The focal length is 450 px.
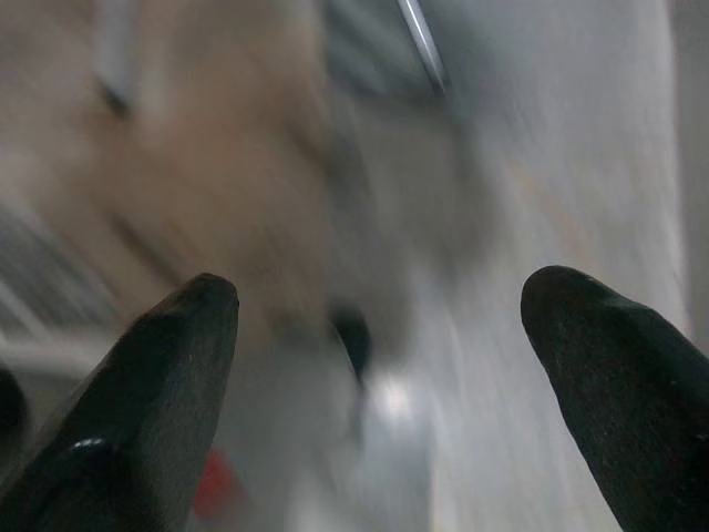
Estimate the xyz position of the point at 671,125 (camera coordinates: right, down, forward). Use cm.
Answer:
(41.1, -17.7, 57.3)

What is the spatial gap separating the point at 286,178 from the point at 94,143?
15.93 inches

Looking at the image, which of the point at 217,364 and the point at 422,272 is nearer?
the point at 217,364

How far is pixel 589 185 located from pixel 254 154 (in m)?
0.55

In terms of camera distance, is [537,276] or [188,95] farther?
[188,95]

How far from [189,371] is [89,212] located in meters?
0.93

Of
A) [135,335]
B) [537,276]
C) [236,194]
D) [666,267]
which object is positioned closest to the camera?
[135,335]

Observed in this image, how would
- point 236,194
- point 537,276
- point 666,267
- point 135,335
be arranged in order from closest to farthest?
point 135,335 → point 537,276 → point 666,267 → point 236,194

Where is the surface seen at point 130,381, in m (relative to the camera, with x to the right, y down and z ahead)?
(-0.031, 0.016, 0.061)

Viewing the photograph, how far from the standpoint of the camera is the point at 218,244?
0.81m

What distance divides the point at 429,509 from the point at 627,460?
0.61 metres

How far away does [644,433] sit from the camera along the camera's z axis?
0.06 m

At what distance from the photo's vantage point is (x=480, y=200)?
0.60 m

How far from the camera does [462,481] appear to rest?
59.2cm

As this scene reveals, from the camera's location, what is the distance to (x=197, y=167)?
832 mm

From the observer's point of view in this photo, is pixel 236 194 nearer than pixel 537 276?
No

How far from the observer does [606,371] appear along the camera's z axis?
71 millimetres

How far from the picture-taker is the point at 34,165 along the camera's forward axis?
0.86 meters

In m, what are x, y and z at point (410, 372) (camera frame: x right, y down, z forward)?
(0.075, 0.149, 0.602)

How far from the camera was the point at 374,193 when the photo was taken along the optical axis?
2.095 ft

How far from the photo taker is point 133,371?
2.44 inches

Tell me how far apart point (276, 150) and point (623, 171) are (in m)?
0.54

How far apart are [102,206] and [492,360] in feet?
2.47
